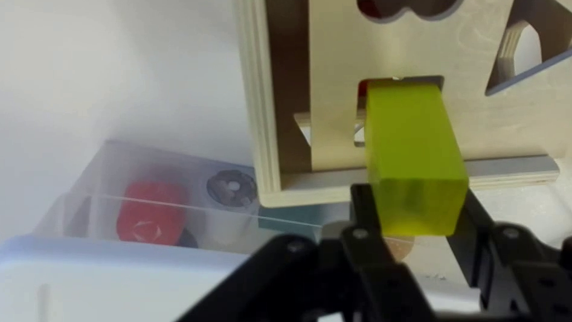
<question>Looking at this photo, would you say the yellow block at (411, 138) is nearer to the camera than the spot at (241, 163)?</question>
<answer>Yes</answer>
<question>Please tell me the depth of the spot at (378, 268) as seen from the camera.</question>
<answer>It's 10.0 cm away.</answer>
<question>Is the spot at (440, 153) more than 19 cm from where the picture was taken?</question>
<answer>No</answer>
<question>Estimate the real-world distance between the spot at (241, 163) and the yellow block at (411, 138).</question>
<answer>That's roughly 23.7 cm.</answer>
<question>what is distance of the spot at (151, 317) to the camera</question>
<answer>I'd say 29.3 cm.</answer>
<question>How far does the camera sit from the spot at (336, 194)?</question>
<answer>19.9 cm or so.</answer>
<question>So how far away from us is the spot at (41, 142) in this picture?</question>
<answer>I'd say 35.1 cm.</answer>
<question>Quick one: depth of the spot at (348, 51)?</question>
<answer>Depth: 16.2 cm.</answer>
